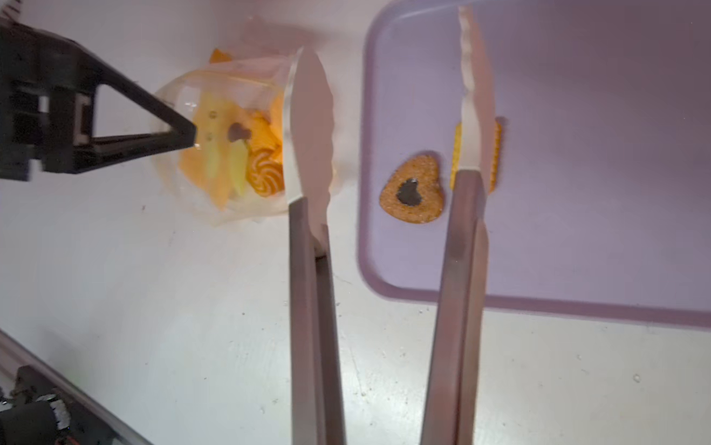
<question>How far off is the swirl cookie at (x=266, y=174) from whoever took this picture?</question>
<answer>Roughly 35.8cm</answer>
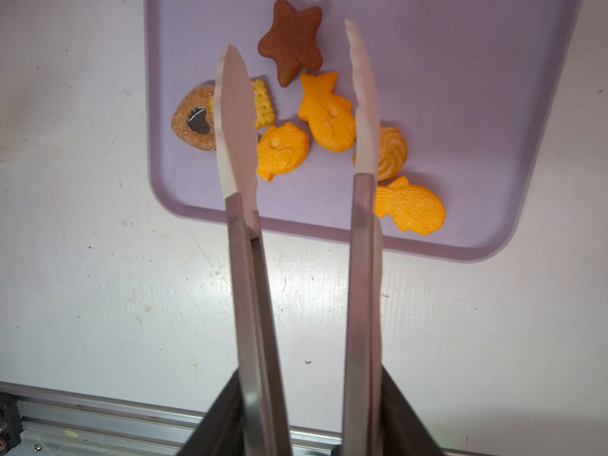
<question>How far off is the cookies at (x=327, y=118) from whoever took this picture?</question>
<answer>Roughly 20.2cm</answer>
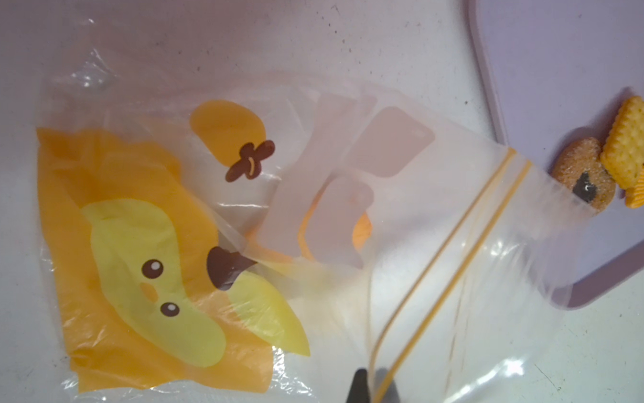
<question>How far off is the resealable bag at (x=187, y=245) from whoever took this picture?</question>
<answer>Roughly 14.9cm</answer>
